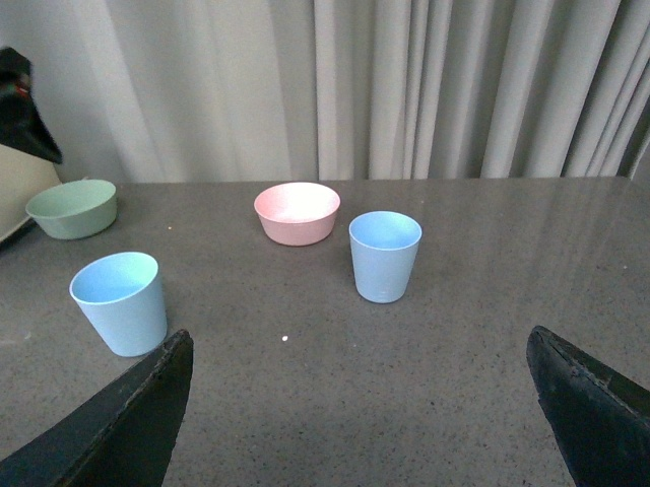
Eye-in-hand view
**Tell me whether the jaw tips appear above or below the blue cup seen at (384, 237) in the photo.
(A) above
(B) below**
B

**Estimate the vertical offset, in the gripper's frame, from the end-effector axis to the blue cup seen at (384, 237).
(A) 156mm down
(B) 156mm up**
A

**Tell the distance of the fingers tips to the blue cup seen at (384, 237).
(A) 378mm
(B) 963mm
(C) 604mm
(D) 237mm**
A

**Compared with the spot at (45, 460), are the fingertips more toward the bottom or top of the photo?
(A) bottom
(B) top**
B

